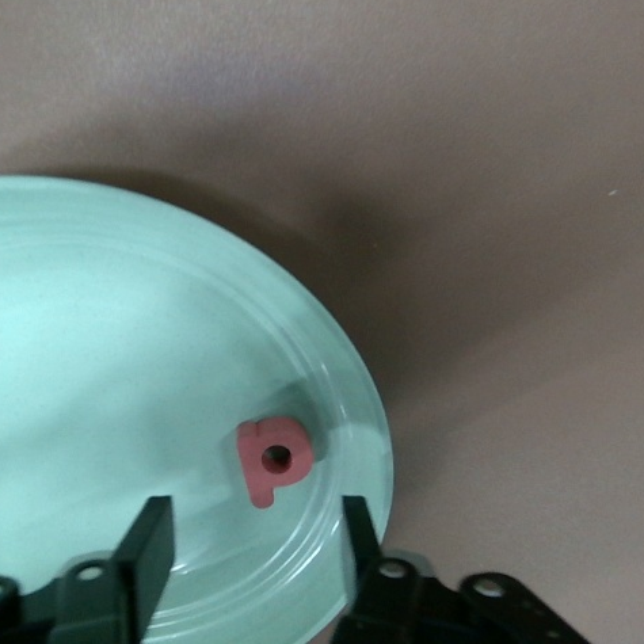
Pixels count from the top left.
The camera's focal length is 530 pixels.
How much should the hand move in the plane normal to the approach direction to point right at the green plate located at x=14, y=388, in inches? left: 3.1 inches / up: 1.6 inches
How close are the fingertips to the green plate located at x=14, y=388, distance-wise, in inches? roughly 3.5 inches
